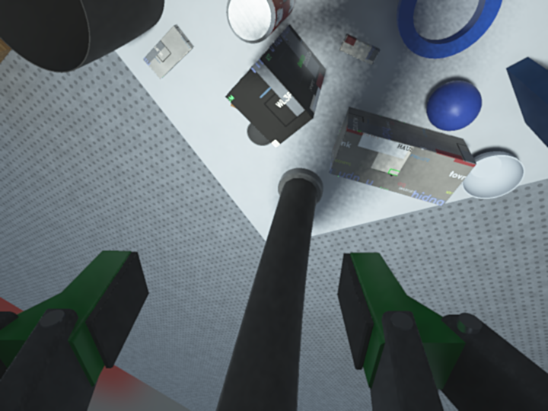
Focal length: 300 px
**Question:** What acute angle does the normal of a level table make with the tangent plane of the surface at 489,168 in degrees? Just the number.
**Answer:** 90

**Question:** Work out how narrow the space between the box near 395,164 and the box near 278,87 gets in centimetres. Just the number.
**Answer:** 6.8

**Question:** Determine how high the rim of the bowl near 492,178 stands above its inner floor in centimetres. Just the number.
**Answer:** 3.2

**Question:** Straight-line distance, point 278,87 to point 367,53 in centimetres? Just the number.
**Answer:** 18.5

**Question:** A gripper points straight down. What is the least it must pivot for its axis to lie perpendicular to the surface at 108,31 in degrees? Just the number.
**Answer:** 89

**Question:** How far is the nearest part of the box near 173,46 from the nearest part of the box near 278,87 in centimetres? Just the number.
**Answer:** 10.9

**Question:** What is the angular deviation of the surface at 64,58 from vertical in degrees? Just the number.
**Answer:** 1

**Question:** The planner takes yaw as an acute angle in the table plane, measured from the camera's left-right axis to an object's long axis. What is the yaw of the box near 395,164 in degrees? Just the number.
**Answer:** 11

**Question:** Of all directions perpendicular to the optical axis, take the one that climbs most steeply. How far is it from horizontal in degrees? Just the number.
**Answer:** 43

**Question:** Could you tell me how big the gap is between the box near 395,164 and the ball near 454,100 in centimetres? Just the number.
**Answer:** 1.9

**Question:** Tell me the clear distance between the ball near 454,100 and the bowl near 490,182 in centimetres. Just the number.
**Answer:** 6.8

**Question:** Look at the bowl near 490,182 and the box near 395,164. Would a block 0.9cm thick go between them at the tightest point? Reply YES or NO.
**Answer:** YES

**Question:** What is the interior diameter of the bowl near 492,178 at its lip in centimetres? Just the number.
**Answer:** 8.0

